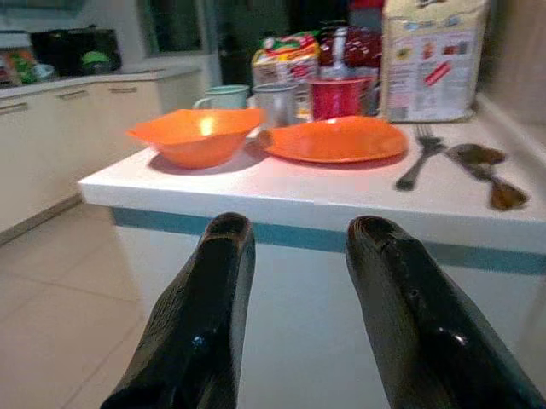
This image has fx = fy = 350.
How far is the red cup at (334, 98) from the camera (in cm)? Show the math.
Actual size: about 10.3 cm
Endpoints: (312, 100), (369, 97)
Apparent size = sqrt((369 - 312)^2 + (100 - 97)^2) = 57 px
Distance = focal length * actual size / apparent size = 350 * 10.3 / 57 = 63.2 cm
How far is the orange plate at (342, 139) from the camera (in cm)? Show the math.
Actual size: about 20.8 cm
Endpoints: (264, 149), (401, 133)
Apparent size = sqrt((401 - 264)^2 + (149 - 133)^2) = 138 px
Distance = focal length * actual size / apparent size = 350 * 20.8 / 138 = 52.8 cm
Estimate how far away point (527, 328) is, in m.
0.355
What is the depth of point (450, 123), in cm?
58.7
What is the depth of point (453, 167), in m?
0.412
